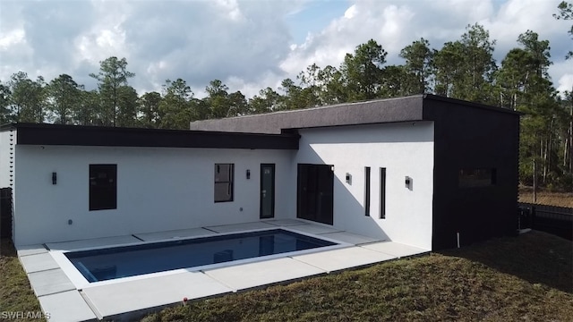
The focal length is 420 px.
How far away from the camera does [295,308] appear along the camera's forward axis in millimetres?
6145

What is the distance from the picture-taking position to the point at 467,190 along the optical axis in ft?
33.7

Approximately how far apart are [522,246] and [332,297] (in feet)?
21.6

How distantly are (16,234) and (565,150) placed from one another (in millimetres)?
32181

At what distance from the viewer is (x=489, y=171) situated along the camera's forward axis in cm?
1108

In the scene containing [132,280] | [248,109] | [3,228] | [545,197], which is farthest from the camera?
[248,109]

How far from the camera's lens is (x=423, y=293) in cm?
709

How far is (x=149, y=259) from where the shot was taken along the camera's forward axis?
28.7 feet

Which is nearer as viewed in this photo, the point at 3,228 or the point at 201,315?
the point at 201,315

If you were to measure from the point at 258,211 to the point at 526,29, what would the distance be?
2261 centimetres

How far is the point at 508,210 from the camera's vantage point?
37.7ft

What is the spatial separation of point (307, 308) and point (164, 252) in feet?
14.6

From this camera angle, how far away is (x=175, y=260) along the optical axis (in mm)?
8664

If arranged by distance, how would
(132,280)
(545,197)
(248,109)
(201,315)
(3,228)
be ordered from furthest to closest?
(248,109) → (545,197) → (3,228) → (132,280) → (201,315)

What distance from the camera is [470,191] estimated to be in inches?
408

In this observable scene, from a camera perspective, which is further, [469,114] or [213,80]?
[213,80]

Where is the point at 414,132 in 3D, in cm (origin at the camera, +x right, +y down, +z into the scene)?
(299, -66, 994)

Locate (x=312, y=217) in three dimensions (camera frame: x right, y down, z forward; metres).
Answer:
(0.81, 1.75, 13.03)

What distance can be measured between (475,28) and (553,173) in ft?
37.6

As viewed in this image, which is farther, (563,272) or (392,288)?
(563,272)

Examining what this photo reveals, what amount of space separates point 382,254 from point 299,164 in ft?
16.6

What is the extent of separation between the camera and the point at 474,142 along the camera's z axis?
1042cm

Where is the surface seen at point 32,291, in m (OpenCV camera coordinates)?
(-3.87, 1.99, 6.47)
